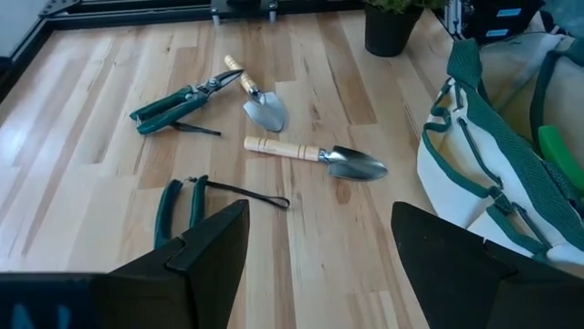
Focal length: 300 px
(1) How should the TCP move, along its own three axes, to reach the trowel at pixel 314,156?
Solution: Right by 1.3 centimetres, then down by 5.5 centimetres, then forward by 24.5 centimetres
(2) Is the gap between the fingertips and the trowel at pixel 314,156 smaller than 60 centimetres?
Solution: Yes
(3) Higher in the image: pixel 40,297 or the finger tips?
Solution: The finger tips
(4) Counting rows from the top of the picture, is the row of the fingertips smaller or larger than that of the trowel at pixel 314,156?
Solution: Larger
